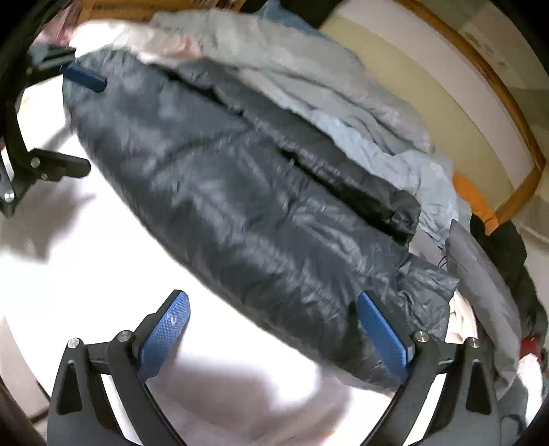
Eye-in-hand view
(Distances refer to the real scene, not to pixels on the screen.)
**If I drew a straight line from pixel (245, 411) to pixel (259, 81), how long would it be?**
30.1 inches

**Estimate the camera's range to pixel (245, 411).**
3.5 inches

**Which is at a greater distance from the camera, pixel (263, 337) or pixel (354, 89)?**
pixel (354, 89)

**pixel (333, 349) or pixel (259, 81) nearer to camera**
pixel (333, 349)

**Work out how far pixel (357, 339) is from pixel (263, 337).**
2.4 inches

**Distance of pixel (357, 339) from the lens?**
4.5 inches

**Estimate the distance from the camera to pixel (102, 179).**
4.9 inches

